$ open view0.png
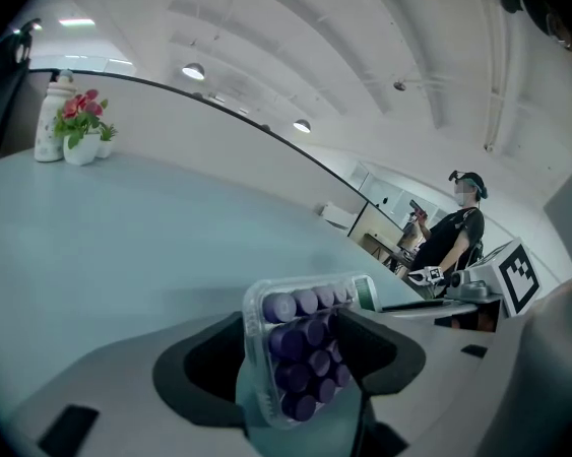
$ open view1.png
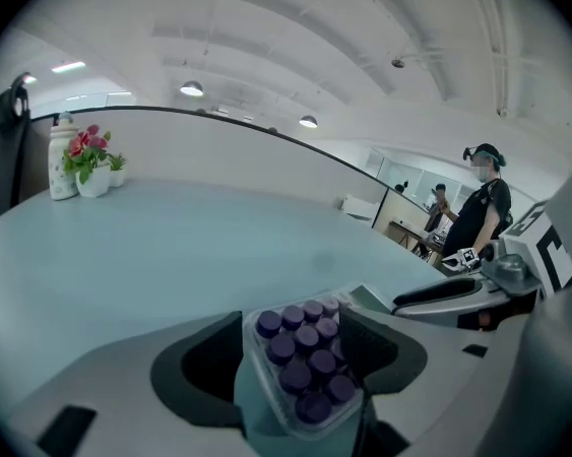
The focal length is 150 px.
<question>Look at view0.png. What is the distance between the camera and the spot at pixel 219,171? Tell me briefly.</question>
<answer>Its depth is about 21.5 inches.</answer>
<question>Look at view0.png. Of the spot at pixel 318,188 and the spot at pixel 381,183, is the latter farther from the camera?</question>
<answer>Yep.</answer>
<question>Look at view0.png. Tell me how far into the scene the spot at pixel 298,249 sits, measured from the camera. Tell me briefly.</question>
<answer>Maybe 13.2 inches.</answer>
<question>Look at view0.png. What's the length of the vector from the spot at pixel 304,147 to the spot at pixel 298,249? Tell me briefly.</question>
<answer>The distance is about 231.3 inches.</answer>
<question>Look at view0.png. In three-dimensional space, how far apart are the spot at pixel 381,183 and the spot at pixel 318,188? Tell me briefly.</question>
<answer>About 203.3 inches apart.</answer>
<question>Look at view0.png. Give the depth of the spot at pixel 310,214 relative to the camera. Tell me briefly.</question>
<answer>Roughly 29.0 inches.</answer>
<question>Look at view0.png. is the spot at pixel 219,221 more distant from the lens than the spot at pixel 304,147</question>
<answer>Nope.</answer>
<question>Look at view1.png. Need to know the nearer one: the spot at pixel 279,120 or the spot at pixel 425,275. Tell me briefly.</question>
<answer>The spot at pixel 425,275 is the nearer one.</answer>
